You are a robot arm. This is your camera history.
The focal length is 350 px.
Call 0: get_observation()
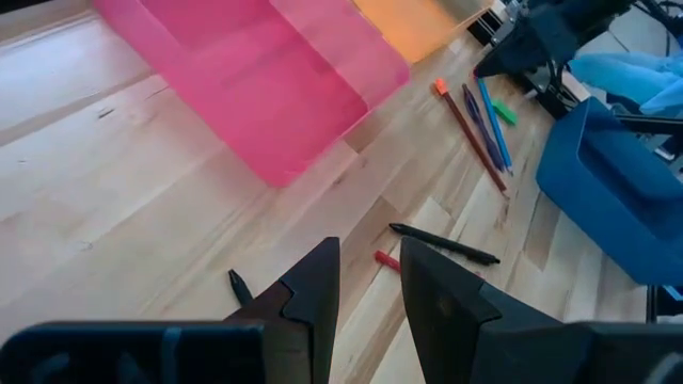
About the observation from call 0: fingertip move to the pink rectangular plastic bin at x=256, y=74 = Left 98 millimetres, up 52 millimetres and forward 266 millimetres
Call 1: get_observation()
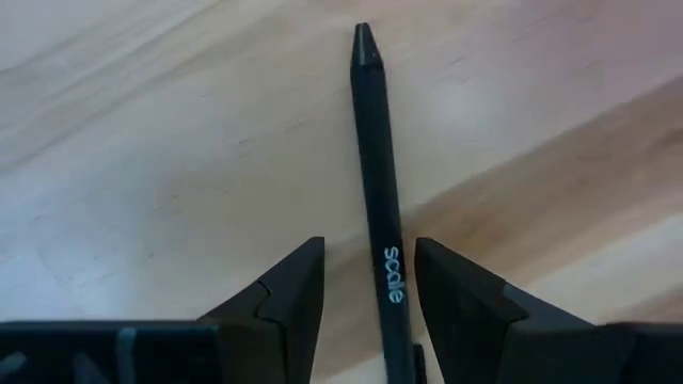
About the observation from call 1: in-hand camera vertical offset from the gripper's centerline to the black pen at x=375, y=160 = Up 30 millimetres
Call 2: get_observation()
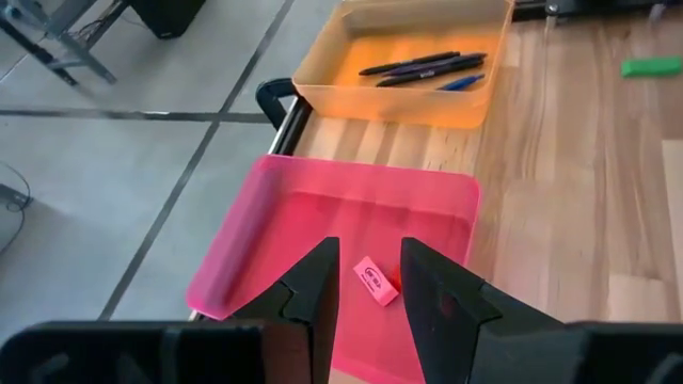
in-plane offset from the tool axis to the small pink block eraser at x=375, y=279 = Right 21 millimetres and down 143 millimetres
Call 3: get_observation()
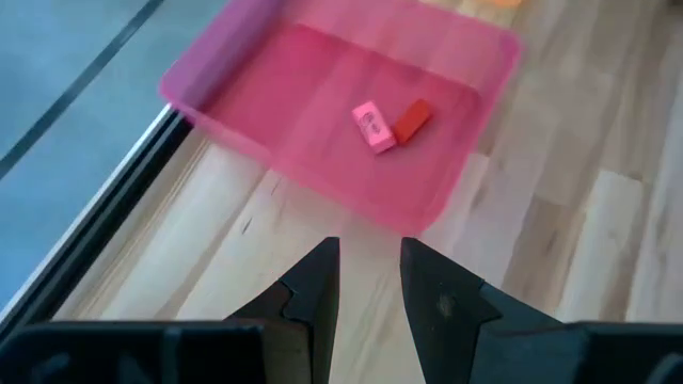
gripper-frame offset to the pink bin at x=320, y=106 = Left 34 millimetres, up 20 millimetres and forward 259 millimetres
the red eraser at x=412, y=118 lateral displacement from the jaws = Right 53 millimetres
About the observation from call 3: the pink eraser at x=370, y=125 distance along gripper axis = 231 millimetres
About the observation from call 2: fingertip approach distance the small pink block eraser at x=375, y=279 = 200 millimetres
